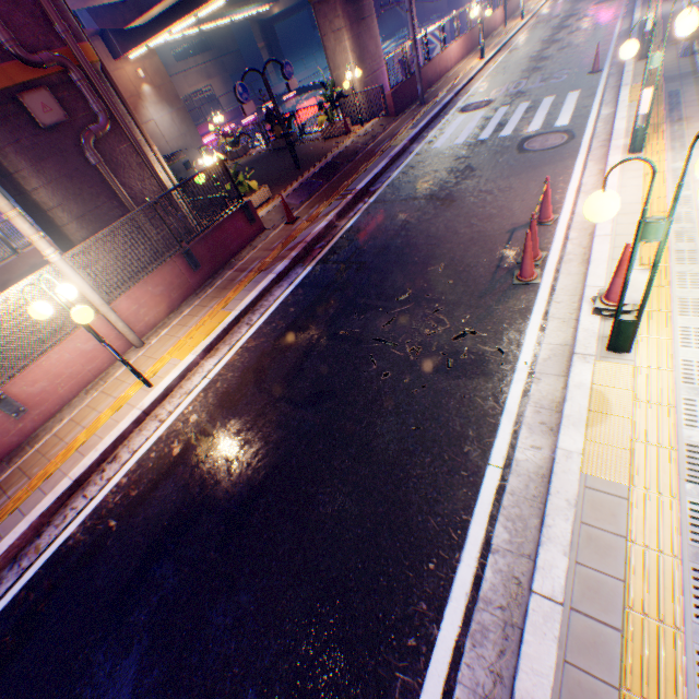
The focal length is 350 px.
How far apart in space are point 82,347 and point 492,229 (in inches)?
345

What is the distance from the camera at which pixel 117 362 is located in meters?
7.64

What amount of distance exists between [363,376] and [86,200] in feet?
25.6

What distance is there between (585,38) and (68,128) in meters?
21.8

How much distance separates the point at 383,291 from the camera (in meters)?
6.92

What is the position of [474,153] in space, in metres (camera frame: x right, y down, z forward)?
(3.79, -5.94, 10.59)

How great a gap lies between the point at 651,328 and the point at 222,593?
19.2 ft

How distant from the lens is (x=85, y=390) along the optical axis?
23.6ft

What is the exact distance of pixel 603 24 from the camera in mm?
17516

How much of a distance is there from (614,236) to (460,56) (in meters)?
21.8

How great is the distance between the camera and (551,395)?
167 inches

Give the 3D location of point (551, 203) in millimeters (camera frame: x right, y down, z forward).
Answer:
(4218, -3052, 7316)

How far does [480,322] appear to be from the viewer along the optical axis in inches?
217

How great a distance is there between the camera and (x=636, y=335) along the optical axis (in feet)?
13.9

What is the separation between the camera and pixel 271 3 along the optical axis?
4162cm

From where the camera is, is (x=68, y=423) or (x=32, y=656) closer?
(x=32, y=656)

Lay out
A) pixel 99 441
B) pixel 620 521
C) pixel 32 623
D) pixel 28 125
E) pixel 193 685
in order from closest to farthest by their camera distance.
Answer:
pixel 620 521
pixel 193 685
pixel 32 623
pixel 99 441
pixel 28 125

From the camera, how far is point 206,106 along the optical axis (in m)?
55.5

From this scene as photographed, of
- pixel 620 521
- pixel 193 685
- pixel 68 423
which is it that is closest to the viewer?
pixel 620 521

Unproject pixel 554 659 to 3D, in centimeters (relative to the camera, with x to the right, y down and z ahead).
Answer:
(150, 227, 256)

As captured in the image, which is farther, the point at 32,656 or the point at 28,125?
the point at 28,125

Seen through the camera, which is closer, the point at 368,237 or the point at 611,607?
the point at 611,607

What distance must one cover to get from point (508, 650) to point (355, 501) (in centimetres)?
186
